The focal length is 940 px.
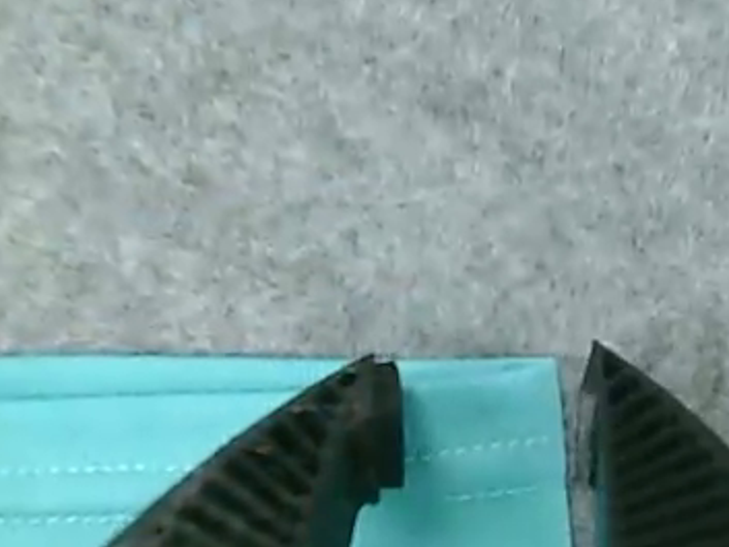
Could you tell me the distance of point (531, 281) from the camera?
135 mm

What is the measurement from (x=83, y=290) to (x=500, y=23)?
72mm

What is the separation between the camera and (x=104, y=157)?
0.463 ft

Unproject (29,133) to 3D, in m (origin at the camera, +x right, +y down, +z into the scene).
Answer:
(-0.049, -0.021, 0.142)

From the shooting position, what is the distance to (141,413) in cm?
13.8

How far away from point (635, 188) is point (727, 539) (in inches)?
2.27

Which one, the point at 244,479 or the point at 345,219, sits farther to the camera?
the point at 345,219

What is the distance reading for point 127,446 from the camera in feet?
0.450

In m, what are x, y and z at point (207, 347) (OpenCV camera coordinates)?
(-0.023, 0.011, 0.139)

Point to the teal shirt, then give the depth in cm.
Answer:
(73, 481), 13.6 cm

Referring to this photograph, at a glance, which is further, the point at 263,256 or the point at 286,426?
the point at 263,256

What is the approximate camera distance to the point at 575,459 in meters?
0.131

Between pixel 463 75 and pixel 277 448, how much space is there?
0.199ft

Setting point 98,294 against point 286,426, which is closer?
point 286,426

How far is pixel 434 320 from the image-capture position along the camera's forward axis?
136 mm

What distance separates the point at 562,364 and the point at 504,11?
5.2 centimetres

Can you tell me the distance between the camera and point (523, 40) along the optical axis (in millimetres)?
135

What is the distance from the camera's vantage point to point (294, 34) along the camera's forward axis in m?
0.139
